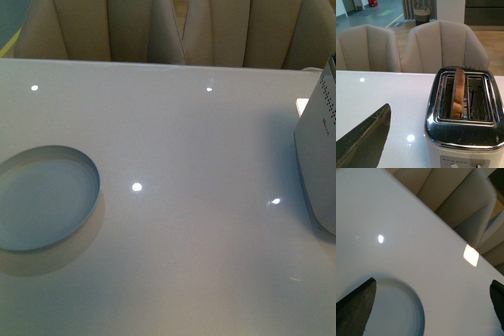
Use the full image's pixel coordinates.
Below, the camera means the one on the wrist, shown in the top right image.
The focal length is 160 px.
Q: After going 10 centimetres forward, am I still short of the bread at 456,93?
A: Yes
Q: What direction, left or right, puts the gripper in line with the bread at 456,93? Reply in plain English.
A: Horizontally, the bread at 456,93 is offset from the gripper to the right.
